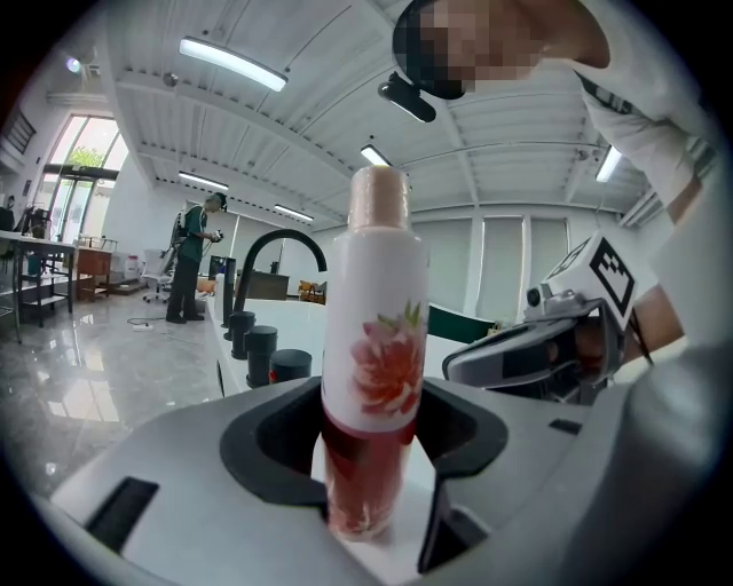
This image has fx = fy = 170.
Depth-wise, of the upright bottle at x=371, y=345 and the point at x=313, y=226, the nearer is the upright bottle at x=371, y=345.
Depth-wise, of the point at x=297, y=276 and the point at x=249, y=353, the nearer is the point at x=249, y=353.
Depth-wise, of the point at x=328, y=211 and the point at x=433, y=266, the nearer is the point at x=433, y=266.
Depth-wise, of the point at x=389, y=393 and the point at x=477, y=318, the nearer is the point at x=389, y=393.
